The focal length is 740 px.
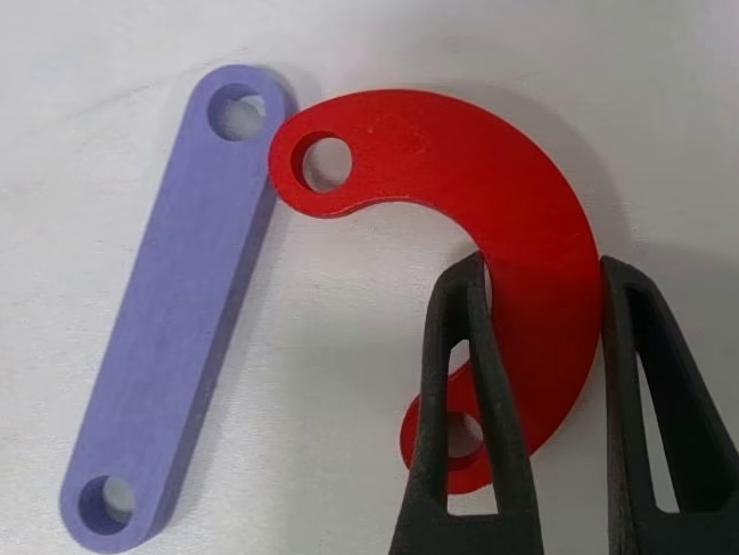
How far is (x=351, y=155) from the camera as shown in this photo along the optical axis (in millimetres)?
126

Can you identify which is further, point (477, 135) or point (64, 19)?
point (64, 19)

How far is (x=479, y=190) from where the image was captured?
11.6 cm

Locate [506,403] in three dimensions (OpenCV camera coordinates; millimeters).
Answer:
(17, 16, 92)

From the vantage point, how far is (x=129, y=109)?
147mm

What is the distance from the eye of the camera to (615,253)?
0.12m

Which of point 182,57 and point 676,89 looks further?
point 182,57

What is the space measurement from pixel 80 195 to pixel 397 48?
65 mm

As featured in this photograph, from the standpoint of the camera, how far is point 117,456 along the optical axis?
13.4cm

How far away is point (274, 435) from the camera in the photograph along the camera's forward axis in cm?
13.5

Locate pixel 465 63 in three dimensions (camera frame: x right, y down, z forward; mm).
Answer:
(18, -38, 133)

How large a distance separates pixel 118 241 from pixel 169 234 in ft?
0.05

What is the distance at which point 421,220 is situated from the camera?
0.13m

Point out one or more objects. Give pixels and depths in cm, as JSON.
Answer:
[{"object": "purple bar", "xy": [173, 304], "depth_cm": 13.4}]

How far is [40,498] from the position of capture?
14.5 centimetres

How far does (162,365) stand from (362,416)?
0.116ft

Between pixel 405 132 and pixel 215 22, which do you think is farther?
pixel 215 22

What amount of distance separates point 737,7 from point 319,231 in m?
0.08
